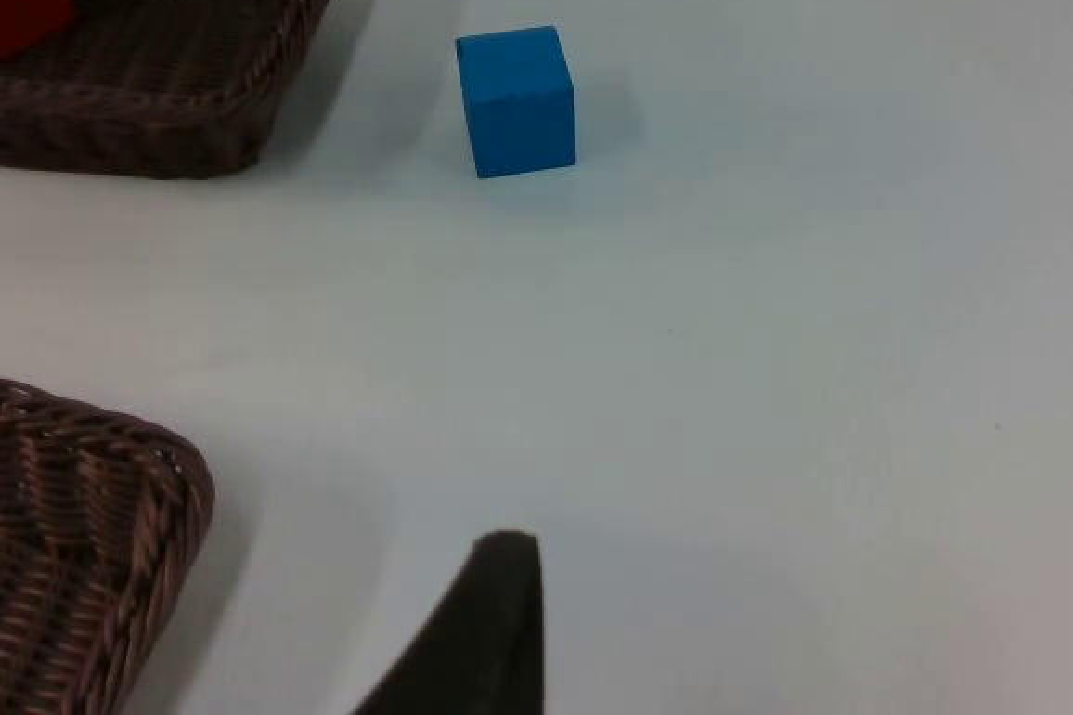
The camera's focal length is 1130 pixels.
the blue cube at 518,101 width - 5 cm
